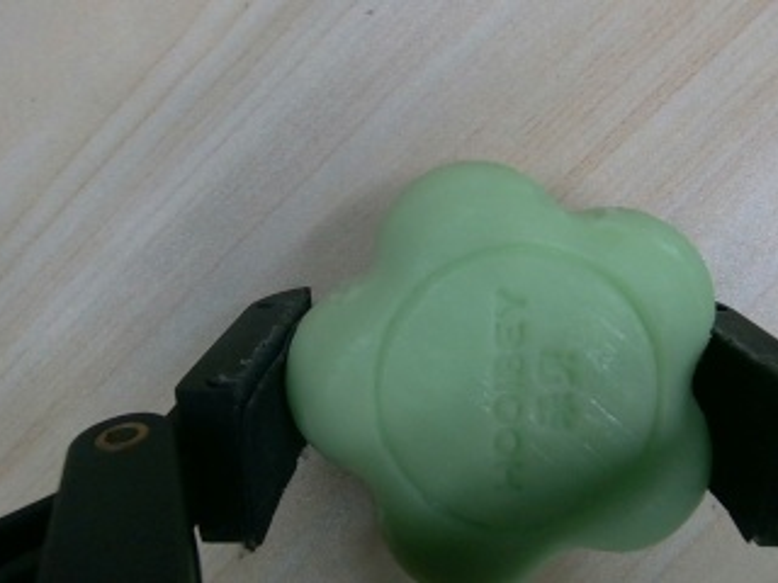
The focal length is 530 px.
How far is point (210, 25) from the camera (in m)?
0.11
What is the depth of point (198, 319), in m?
0.11
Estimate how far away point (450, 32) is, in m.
0.11
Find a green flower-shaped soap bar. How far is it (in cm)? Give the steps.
Location: (492, 365)
Endpoints: (290, 371), (691, 371)
Apparent size = 691 - 290 = 401 px
Physical size ~ 5.7 cm
Depth = focal length * physical size / apparent size = 530 * 5.7 / 401 = 7.5 cm
